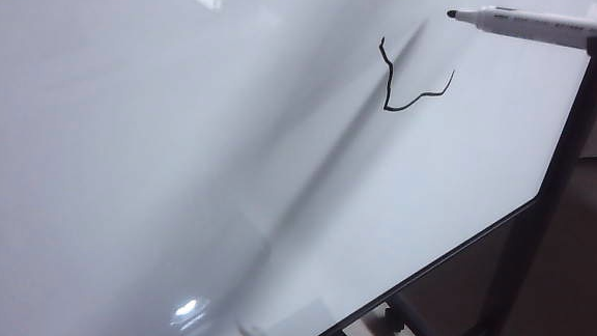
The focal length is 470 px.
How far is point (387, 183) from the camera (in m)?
0.395
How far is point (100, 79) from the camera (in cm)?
21.0
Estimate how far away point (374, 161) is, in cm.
36.8
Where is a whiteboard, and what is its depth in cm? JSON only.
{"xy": [192, 142], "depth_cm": 25.8}
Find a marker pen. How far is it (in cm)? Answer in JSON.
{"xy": [561, 30], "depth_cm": 24.8}
